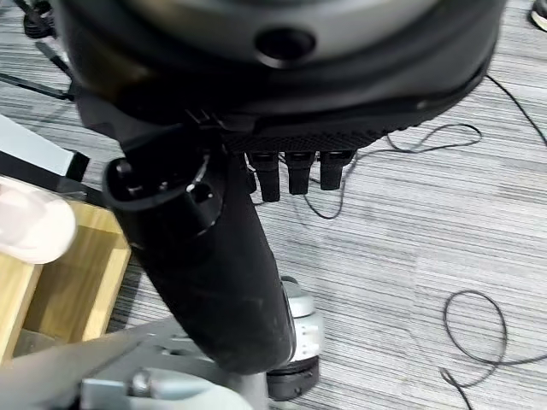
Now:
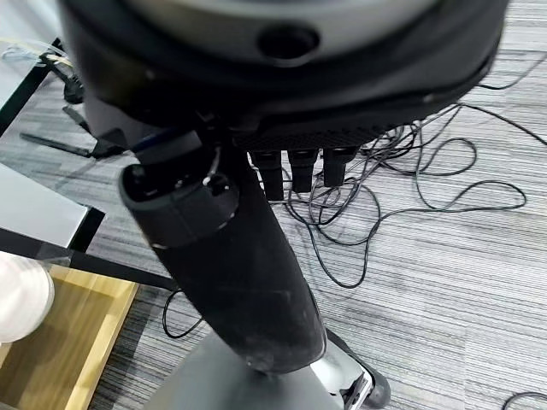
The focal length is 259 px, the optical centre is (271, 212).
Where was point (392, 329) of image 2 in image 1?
[360, 250]
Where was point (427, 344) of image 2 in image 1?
[387, 260]
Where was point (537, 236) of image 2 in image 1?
[484, 172]
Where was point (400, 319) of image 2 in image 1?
[367, 243]
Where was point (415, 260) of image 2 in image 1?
[383, 195]
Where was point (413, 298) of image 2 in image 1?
[378, 226]
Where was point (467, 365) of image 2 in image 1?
[418, 274]
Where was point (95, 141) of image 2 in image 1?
[68, 81]
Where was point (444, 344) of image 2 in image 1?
[401, 260]
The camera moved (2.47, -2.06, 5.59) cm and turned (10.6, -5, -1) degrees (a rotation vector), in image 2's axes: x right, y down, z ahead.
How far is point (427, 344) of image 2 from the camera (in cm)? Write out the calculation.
Match in image 1: (387, 260)
Lens distortion: small
Corrected for the turn = (387, 260) rotated by (-10.6, 5, 1) degrees = (422, 318)
Disparity in y = 318 - 344 = -26 px
Pixels from centre = 318 - 212 = 106 px
Depth = (focal length * move down - pixels from centre * move ahead) / disparity = (259 * (-2.06) - 106 * 5.59) / (-26) = (-533.54 - 592.54) / (-26) = -1126.08 / (-26) = 43.3 cm
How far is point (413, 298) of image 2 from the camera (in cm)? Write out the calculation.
Match in image 1: (378, 226)
Lens distortion: small
Corrected for the turn = (378, 226) rotated by (-10.6, 5, 1) degrees = (408, 279)
Disparity in y = 279 - 298 = -19 px
Pixels from centre = 279 - 212 = 67 px
Depth = (focal length * move down - pixels from centre * move ahead) / disparity = (259 * (-2.06) - 67 * 5.59) / (-19) = (-533.54 - 374.53) / (-19) = -908.07 / (-19) = 47.8 cm
